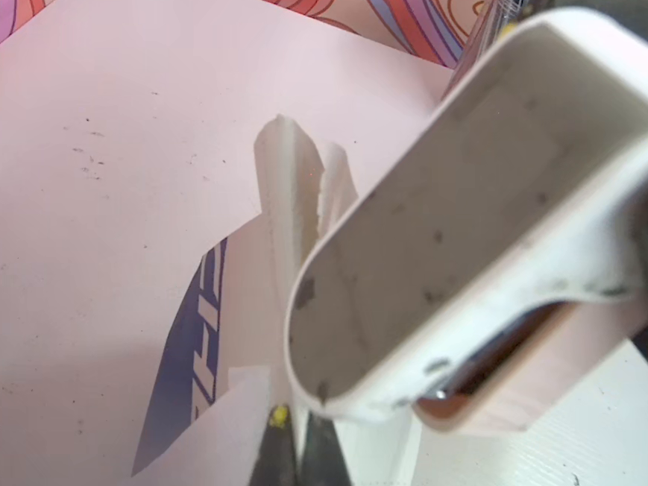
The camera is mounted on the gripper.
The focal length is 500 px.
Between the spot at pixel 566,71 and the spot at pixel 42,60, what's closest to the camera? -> the spot at pixel 566,71
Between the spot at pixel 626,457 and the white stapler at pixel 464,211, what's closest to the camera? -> the white stapler at pixel 464,211
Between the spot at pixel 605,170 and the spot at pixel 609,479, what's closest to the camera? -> the spot at pixel 605,170
